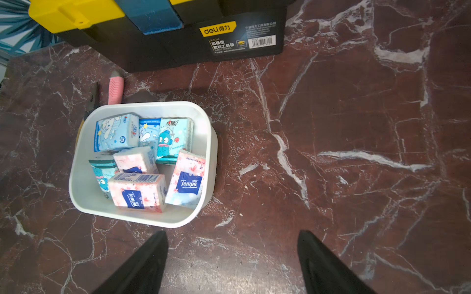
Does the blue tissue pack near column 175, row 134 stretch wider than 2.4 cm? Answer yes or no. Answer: Yes
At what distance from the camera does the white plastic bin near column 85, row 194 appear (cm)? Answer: Looks like 28.2 cm.
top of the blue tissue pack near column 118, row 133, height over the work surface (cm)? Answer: It reaches 6.0 cm.
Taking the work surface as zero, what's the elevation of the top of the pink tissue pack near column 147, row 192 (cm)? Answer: It reaches 7.0 cm.
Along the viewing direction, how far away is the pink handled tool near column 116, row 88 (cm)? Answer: 35.6 cm, roughly.
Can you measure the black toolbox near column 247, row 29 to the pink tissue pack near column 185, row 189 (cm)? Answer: 23.6 cm
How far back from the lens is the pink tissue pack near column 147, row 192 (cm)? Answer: I'd estimate 24.1 cm.
